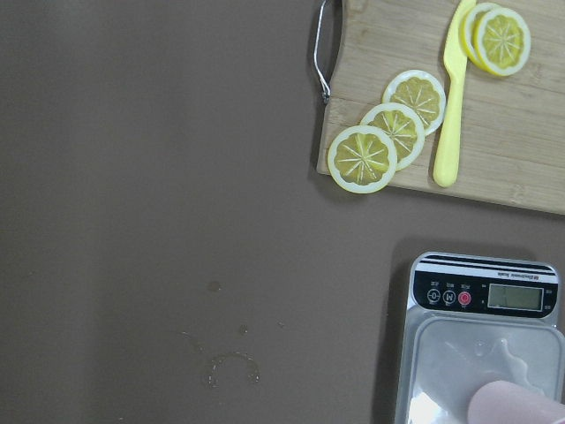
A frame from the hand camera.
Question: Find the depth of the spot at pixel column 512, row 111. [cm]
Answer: 37.2 cm from the camera.

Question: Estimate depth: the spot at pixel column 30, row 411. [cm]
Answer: Roughly 34.2 cm.

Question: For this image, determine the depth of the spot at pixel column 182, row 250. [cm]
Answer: Somewhere near 35.5 cm.

